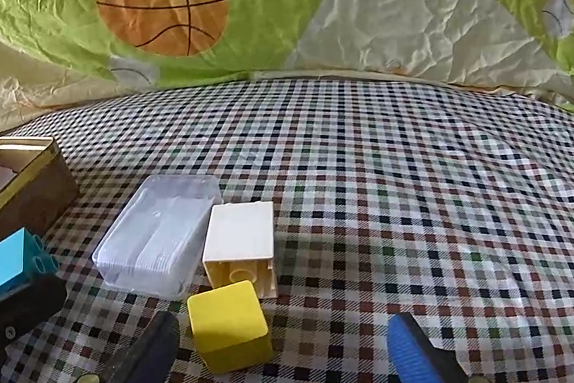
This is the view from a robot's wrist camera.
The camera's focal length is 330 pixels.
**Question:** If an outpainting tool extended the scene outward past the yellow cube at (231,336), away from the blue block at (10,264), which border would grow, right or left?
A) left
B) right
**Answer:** B

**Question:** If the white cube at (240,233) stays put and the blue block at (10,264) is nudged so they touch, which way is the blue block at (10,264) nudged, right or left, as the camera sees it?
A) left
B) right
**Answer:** B

